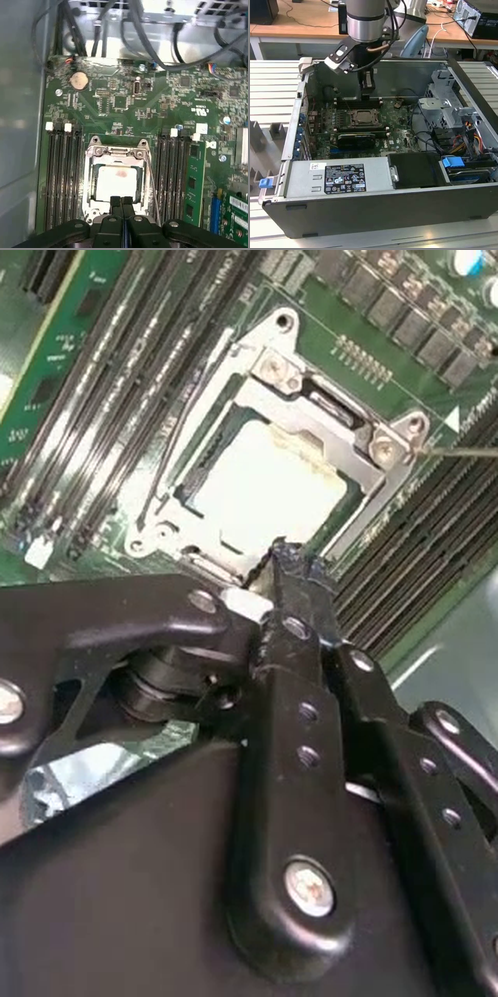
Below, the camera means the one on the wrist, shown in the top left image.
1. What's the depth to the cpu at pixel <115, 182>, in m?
About 0.227 m from the camera.
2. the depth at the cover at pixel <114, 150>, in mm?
Looks like 229 mm.
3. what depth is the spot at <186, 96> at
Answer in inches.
The spot at <186, 96> sits about 9.6 in away.
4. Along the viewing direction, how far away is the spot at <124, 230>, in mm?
I'd say 114 mm.
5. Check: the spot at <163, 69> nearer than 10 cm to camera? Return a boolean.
false
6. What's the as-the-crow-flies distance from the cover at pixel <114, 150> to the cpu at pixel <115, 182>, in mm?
~35 mm
